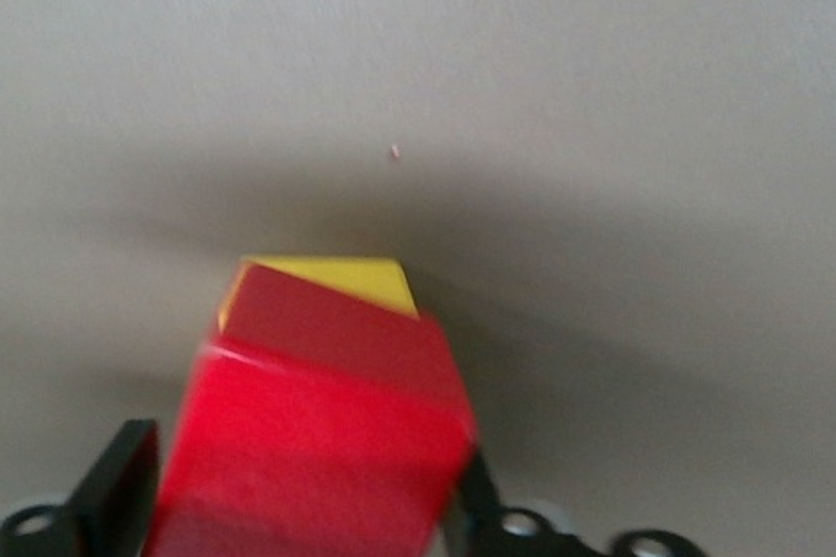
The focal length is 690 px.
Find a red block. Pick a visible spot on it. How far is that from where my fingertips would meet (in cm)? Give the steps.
Where the fingertips would meet: at (297, 453), depth ~ 16.4 cm
Red block: at (325, 444), depth ~ 12.6 cm
Ahead = object depth - fingertip depth = 12.6 - 16.4 = -3.8 cm
Right of the fingertips ~ 0.8 cm
Down from the fingertips ~ -1.6 cm
Straight-line distance = sqrt(ahead**2 + right**2 + down**2) = sqrt((-3.8)**2 + 0.8**2 + (-1.6)**2) = 4.2 cm
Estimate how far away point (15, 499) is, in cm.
23.0
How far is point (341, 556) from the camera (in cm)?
13.0
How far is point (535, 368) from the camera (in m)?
0.223
